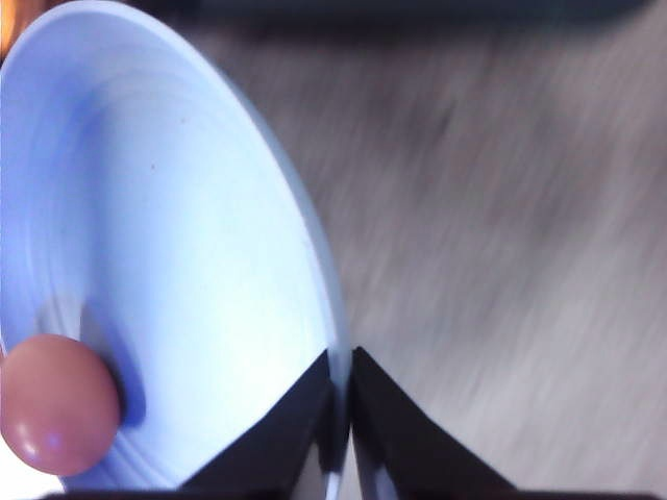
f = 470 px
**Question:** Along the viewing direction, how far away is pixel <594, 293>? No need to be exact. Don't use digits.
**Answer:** seventeen centimetres

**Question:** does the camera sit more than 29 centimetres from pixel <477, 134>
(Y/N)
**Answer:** N

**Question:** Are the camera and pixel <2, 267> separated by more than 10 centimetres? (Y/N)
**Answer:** Y

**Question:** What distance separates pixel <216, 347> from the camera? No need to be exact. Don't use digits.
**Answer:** sixteen centimetres

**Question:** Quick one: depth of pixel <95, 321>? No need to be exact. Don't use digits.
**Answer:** twenty centimetres

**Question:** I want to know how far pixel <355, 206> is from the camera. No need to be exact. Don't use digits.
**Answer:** twenty-one centimetres

